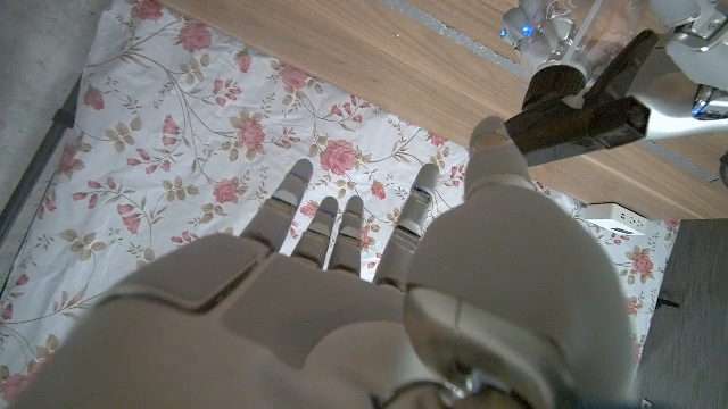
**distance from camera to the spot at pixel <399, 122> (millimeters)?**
627 mm

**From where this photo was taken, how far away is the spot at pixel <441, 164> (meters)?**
0.655 m

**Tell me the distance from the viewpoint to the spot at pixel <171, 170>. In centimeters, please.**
51.5 cm

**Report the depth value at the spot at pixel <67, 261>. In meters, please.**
0.470 m

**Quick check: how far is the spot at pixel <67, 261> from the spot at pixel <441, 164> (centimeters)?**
79.7 cm

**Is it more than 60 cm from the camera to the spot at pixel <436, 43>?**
no

